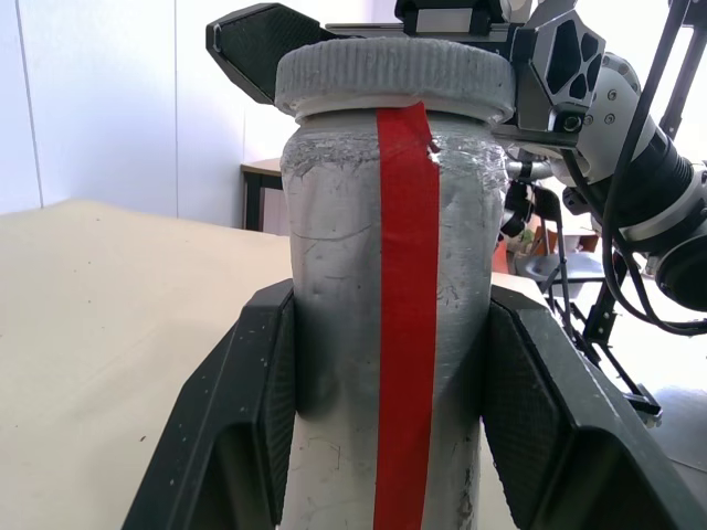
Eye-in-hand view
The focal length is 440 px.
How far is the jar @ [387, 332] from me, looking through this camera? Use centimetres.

Estimated at 7.3 centimetres.

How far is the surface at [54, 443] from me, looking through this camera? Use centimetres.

Estimated at 26.6 centimetres.

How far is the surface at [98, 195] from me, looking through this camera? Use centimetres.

Estimated at 84.4 centimetres.

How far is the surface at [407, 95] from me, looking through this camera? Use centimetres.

Estimated at 6.9 centimetres.

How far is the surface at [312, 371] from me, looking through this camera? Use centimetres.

Estimated at 8.2 centimetres.

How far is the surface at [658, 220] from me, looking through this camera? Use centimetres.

Estimated at 26.3 centimetres.

